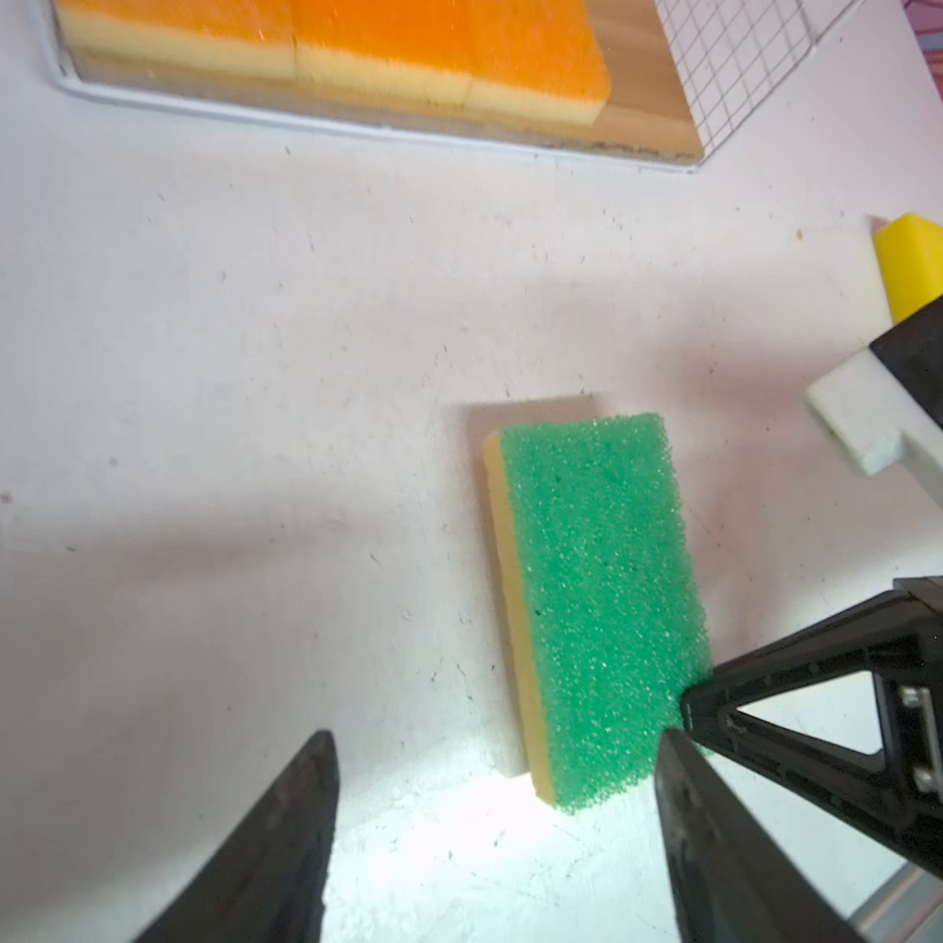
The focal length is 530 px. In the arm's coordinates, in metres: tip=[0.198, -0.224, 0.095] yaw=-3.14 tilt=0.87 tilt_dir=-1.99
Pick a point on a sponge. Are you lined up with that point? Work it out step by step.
Sponge: pixel (603, 595)
Going straight down, the gripper lands at: (370, 713)
Error right in the image ≈ 0.069 m
Error up in the image ≈ 0.034 m
Image right, in the arm's axes = (cos(yaw), sin(yaw)) = (cos(-3.14), sin(-3.14)) = (-1.000, -0.002)
Image up, in the arm's axes = (-sin(yaw), cos(yaw)) = (0.002, -1.000)
Move = error right · image right + error up · image up = 0.069 · (-1.000, -0.002) + 0.034 · (0.002, -1.000) = (-0.069, -0.034) m
Goal = tip + move = (0.198, -0.224) + (-0.069, -0.034) = (0.129, -0.258) m
Distance to move = √((-0.069)² + (-0.034)²) = 0.077 m
Lined up (within 0.02 m)? 0.077 ≥ 0.02, so no
